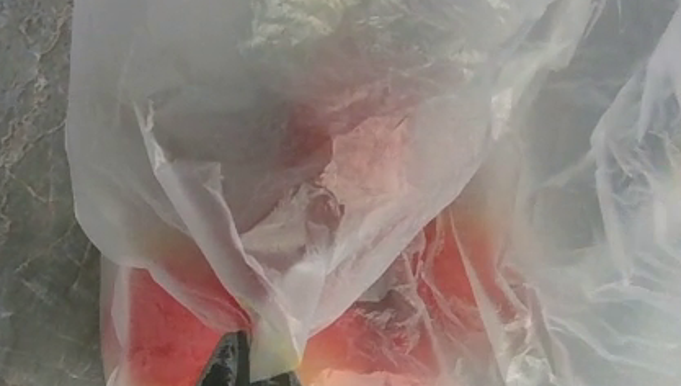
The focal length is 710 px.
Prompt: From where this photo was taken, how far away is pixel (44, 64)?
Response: About 225 mm

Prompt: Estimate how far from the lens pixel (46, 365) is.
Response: About 227 mm

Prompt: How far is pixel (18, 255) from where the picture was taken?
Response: About 222 mm

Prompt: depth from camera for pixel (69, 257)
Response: About 230 mm

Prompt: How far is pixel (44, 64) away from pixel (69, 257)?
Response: About 64 mm

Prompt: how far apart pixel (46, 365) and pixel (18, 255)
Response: About 39 mm

